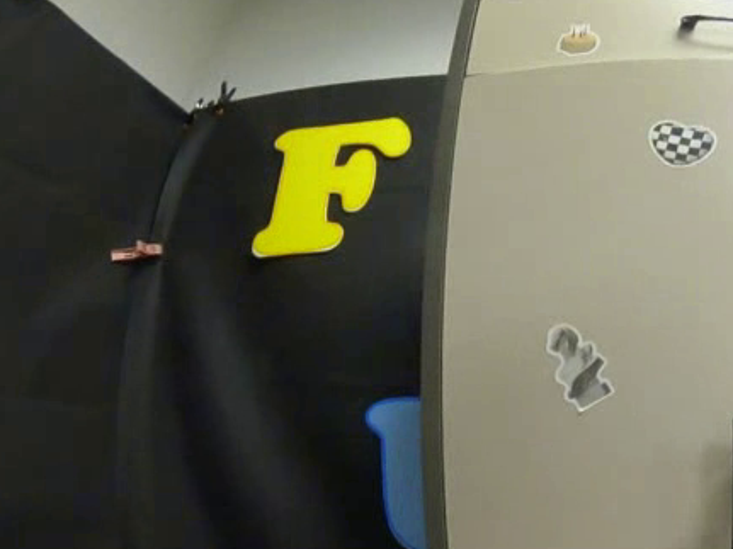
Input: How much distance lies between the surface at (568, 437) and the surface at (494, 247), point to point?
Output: 171 mm
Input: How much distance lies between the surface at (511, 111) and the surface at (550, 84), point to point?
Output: 46 mm
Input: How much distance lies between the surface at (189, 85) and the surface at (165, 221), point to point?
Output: 465 mm
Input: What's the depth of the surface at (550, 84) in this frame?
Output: 443 mm
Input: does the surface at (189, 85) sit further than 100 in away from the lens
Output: No
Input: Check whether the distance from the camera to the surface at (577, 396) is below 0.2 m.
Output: No
